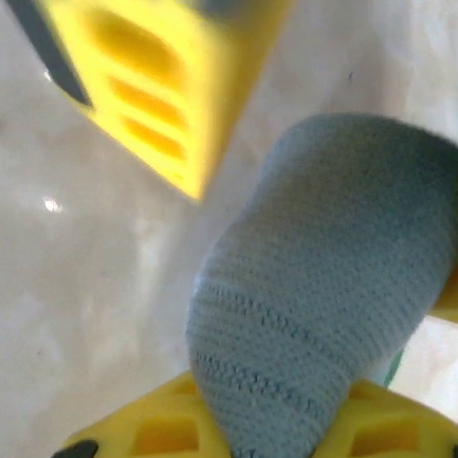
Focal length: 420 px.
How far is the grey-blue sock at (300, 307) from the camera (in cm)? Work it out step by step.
Physical span ≈ 6.0 cm
Endpoints: (222, 431), (415, 128)
Span in pixels = √((415 - 222)² + (431 - 128)²) = 359 px
Depth = focal length · physical span / span in pixels = 420 · 6.0 / 359 = 7.0 cm
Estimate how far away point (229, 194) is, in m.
0.115
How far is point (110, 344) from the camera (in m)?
0.100
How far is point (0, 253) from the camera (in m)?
0.090
